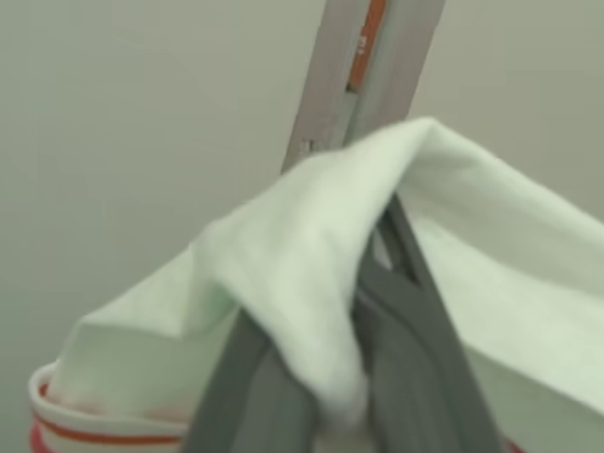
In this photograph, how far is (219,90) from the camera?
0.439 m

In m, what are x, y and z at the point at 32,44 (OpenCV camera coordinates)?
(-0.164, -0.111, 0.403)

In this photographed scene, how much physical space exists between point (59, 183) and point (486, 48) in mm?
307

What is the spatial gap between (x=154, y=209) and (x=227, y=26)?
0.456 feet

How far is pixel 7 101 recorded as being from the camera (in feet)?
1.368

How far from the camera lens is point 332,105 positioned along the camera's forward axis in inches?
18.11

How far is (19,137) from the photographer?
0.430 m

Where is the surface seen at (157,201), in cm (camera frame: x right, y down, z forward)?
(-9.9, -1.8, 47.0)

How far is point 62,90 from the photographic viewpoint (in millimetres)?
420

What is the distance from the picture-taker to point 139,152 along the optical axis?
45.0cm

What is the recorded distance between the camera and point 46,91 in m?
0.419

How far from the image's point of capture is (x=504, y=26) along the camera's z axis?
0.453 metres

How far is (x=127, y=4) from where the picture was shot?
15.83 inches

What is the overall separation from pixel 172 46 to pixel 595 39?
30.2cm

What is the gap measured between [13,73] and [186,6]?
0.377 feet

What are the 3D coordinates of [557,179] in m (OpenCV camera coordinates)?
(0.204, -0.038, 0.524)
